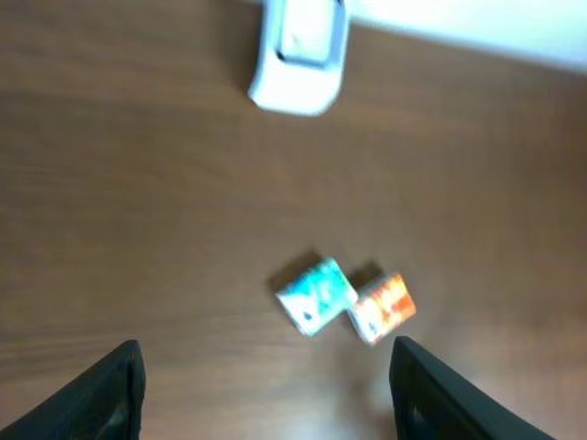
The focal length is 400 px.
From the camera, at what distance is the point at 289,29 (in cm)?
41.3

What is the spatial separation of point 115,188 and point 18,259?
11.1 centimetres

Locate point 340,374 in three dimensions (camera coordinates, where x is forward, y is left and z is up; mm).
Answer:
(465, -54, -180)

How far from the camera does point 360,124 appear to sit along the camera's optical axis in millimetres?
519

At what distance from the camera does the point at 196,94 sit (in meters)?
0.441

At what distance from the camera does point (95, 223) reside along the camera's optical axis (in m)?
0.385

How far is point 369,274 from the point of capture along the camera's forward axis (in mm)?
497

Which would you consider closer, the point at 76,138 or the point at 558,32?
the point at 76,138

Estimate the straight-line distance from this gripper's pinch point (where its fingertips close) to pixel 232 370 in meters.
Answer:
0.352

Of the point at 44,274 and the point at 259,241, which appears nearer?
the point at 44,274

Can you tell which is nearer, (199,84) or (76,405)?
(76,405)

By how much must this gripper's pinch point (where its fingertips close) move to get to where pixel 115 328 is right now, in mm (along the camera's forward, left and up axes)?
(285, 169, -73)

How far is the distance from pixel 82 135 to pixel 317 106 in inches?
10.43

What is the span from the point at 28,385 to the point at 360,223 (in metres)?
0.389

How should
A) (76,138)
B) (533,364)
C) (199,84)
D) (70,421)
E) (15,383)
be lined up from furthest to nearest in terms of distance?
(533,364) → (199,84) → (76,138) → (15,383) → (70,421)

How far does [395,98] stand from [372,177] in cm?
12.1

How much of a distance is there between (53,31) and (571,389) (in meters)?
0.818

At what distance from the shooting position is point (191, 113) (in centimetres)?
43.7

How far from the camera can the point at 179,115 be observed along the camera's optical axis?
1.414 feet

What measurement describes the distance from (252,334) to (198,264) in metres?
0.096

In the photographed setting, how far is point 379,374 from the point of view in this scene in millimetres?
484

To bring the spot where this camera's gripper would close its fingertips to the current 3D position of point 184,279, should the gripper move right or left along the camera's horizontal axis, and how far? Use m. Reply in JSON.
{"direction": "left", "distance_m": 0.109}

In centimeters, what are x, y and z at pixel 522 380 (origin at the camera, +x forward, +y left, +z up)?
(56.7, -31.8, -22.4)

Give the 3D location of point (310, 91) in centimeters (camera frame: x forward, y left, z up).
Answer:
(44.7, -1.8, 14.5)

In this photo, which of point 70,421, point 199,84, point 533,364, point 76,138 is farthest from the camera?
point 533,364

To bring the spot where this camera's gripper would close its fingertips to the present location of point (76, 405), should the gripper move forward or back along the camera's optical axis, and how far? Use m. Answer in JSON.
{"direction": "back", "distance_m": 0.033}

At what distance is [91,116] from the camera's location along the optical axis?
39.6 cm
